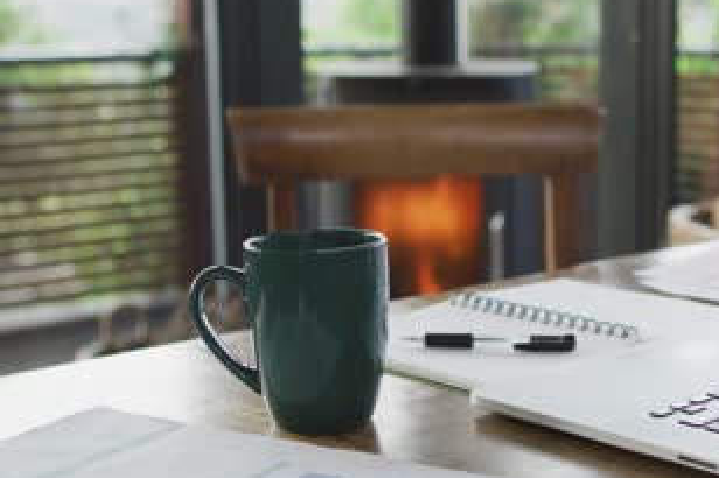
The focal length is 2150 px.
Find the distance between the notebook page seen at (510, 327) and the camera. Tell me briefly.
1.42 meters or so.
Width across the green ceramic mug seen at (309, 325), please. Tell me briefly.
About 0.11 meters across.
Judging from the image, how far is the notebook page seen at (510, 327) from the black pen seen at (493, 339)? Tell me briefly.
About 0.05 meters, straight-line.
